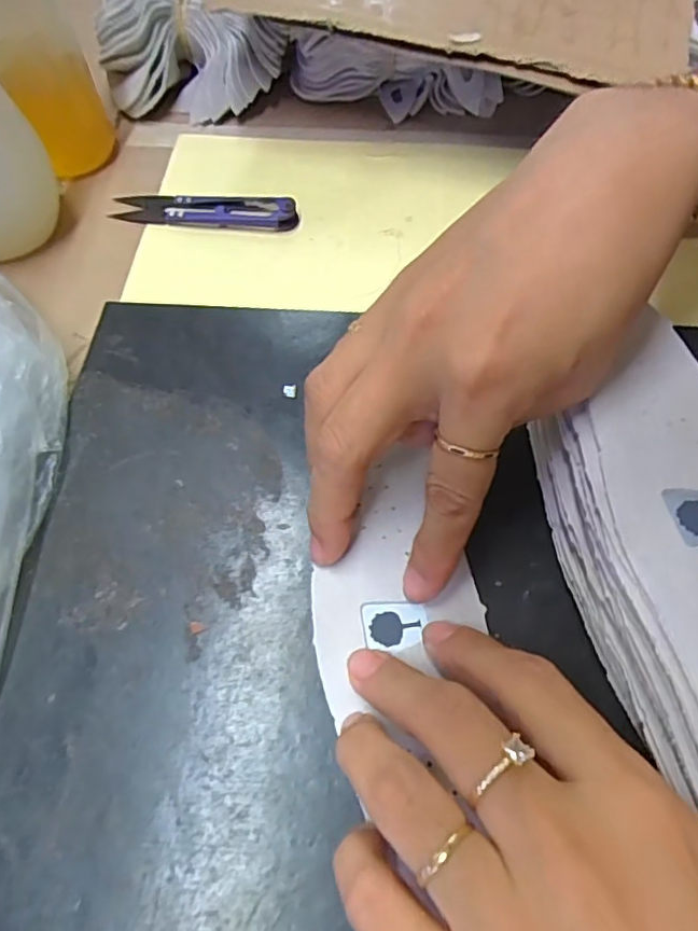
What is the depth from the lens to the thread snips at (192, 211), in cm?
32.6
